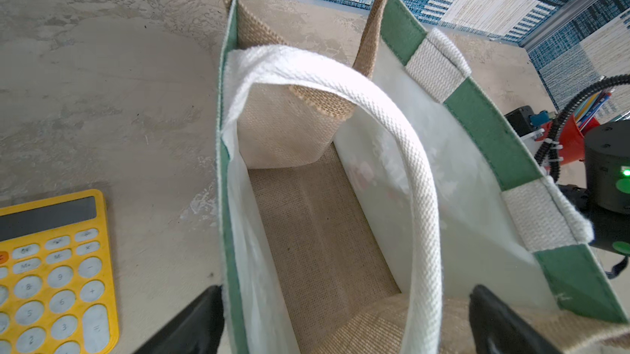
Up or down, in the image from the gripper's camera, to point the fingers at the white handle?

up

